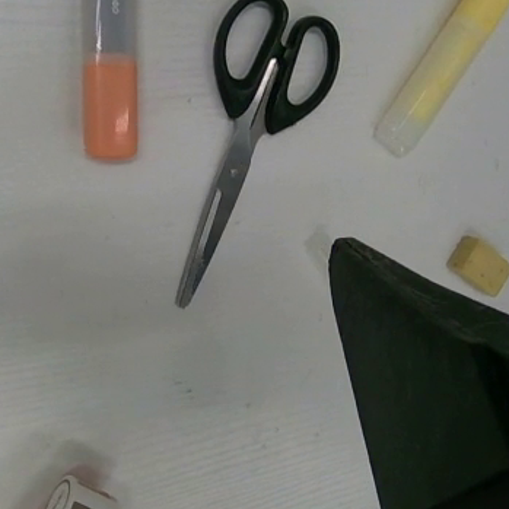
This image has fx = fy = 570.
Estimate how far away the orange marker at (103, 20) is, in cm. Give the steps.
Physical size ≈ 2.2 cm
Edge pixels: (84, 21), (135, 20)
Apparent size = √((135 - 84)² + (21 - 20)²) = 51 px
Distance = focal length × physical size / apparent size = 570 × 2.2 / 51 = 24.6 cm
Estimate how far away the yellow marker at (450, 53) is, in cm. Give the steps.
Physical size ≈ 2.2 cm
Edge pixels: (432, 42), (467, 65)
Apparent size = √((467 - 432)² + (65 - 42)²) = 42 px
Distance = focal length × physical size / apparent size = 570 × 2.2 / 42 = 29.9 cm
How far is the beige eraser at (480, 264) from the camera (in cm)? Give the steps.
Physical size ≈ 2.4 cm
Edge pixels: (469, 282), (491, 248)
Apparent size = √((491 - 469)² + (282 - 248)²) = 40 px
Distance = focal length × physical size / apparent size = 570 × 2.4 / 40 = 34.2 cm
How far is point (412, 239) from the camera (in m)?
0.32
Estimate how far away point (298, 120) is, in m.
0.28
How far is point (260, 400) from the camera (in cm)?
30.3
